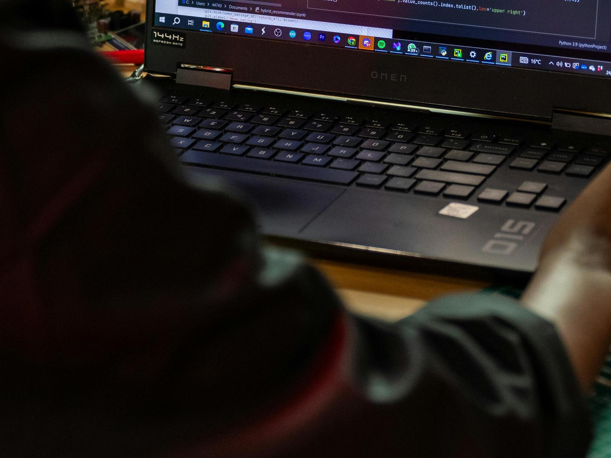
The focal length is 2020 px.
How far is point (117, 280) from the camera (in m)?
0.887
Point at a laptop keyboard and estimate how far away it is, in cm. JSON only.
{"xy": [378, 151], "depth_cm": 131.4}
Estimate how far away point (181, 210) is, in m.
0.902
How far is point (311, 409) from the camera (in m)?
0.907
